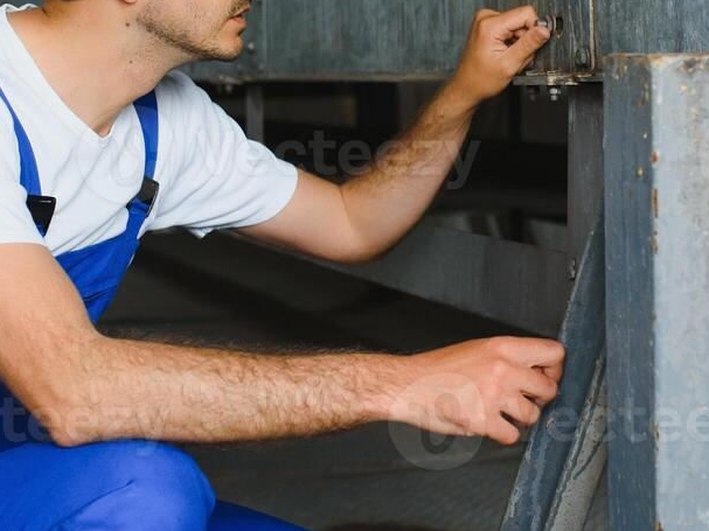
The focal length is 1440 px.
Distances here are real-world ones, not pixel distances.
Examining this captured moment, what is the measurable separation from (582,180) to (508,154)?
11.9ft

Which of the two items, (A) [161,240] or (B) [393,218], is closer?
(B) [393,218]

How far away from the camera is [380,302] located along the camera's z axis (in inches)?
234

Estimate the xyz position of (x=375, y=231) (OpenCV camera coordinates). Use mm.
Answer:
(35, -56, 2377)

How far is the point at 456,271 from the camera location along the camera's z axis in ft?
8.12

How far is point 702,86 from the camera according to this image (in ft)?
4.81

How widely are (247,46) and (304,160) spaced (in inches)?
78.1

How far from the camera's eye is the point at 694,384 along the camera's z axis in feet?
4.90

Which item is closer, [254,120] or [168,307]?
[254,120]

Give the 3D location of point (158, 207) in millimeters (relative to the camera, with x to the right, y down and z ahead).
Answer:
(-299, -91, 2257)

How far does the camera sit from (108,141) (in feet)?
6.78

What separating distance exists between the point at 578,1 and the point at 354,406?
0.71m

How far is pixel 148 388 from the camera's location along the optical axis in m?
1.73

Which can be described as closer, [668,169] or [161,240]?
[668,169]

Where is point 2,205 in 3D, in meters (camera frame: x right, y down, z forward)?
(-0.41, -0.07, 1.76)

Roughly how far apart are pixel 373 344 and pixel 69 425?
3410 millimetres

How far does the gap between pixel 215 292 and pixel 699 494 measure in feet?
16.5

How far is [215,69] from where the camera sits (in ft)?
12.5

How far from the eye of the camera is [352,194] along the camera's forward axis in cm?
237

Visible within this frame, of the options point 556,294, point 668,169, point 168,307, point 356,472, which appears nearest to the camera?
point 668,169

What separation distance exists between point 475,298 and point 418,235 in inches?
8.3

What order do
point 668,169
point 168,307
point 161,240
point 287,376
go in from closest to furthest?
point 668,169 → point 287,376 → point 168,307 → point 161,240

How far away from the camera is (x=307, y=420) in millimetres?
1712
